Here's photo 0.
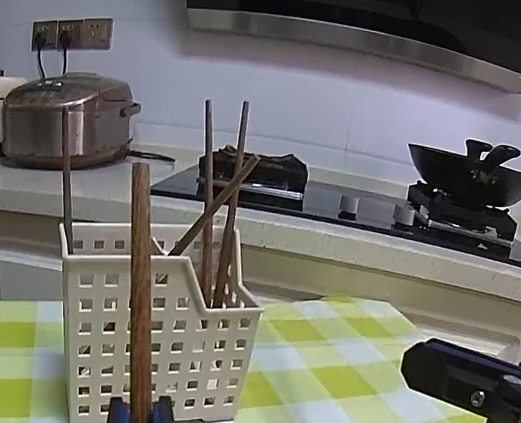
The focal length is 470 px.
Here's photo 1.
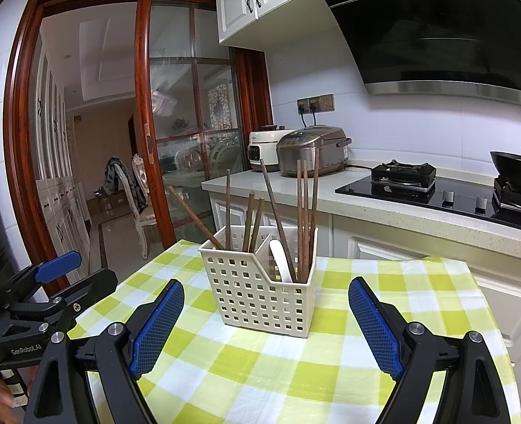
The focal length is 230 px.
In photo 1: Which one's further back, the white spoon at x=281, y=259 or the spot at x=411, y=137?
The spot at x=411, y=137.
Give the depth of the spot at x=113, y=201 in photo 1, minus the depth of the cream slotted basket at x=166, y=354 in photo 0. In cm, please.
440.8 cm.
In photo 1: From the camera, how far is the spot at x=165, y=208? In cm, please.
120.5 cm.
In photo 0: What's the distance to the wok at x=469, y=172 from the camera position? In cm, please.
85.1 cm.
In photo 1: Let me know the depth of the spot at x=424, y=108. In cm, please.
74.9 cm.
